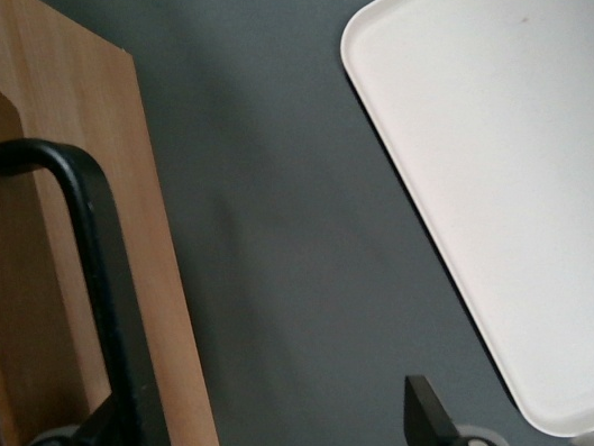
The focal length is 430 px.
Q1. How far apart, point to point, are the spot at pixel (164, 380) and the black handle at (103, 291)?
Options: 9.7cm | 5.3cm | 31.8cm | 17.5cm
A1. 9.7cm

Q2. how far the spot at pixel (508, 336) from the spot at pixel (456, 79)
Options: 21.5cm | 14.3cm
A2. 21.5cm

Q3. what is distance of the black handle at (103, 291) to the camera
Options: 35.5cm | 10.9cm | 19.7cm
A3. 10.9cm

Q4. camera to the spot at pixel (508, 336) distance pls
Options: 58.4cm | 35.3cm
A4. 35.3cm

